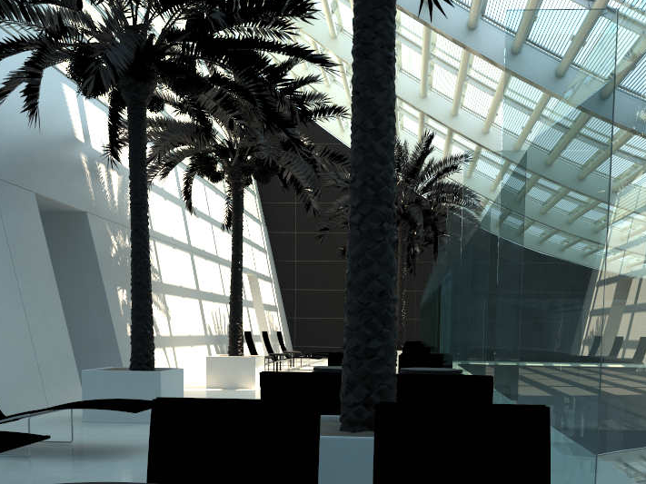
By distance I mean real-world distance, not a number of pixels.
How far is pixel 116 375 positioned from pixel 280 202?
85.5ft

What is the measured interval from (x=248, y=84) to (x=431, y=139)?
13.1m

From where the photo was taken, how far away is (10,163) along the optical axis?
12182mm

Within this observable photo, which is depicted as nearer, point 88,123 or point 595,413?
point 595,413

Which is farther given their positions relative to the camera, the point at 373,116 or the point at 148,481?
the point at 373,116

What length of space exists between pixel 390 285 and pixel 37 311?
8559mm

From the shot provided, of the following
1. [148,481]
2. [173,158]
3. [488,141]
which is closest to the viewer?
[148,481]

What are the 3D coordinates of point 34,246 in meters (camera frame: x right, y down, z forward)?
(-4.25, 0.10, 12.17)

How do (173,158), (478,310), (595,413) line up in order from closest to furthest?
(595,413)
(478,310)
(173,158)

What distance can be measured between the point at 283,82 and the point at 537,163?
8.05 metres

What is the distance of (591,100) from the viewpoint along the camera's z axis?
3848mm

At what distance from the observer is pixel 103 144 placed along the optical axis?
54.4 feet

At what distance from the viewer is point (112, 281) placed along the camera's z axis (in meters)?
15.0

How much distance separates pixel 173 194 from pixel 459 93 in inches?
296

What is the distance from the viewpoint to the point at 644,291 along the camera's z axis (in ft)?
10.2

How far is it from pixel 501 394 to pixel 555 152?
45.6 inches

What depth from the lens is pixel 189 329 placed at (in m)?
19.2

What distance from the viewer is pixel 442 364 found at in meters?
10.2

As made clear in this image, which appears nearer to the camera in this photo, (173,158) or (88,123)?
(173,158)

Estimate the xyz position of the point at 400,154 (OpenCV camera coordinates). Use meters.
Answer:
(2.11, -2.29, 22.47)

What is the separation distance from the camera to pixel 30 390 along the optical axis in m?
10.7

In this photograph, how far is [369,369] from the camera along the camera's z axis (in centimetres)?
425

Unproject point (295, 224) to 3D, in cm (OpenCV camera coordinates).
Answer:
(-117, -69, 3544)
